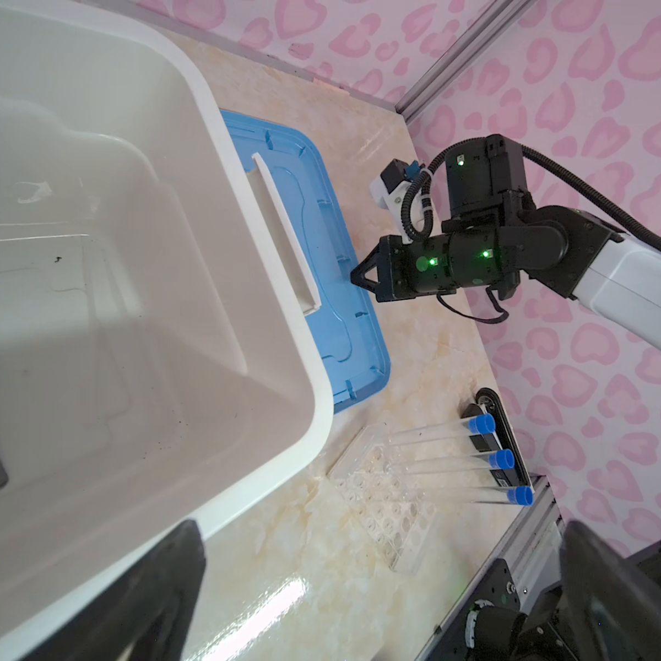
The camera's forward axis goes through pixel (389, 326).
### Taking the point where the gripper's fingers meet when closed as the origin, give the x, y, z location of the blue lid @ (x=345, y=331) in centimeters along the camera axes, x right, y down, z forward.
(-3.9, -4.8, 36.4)

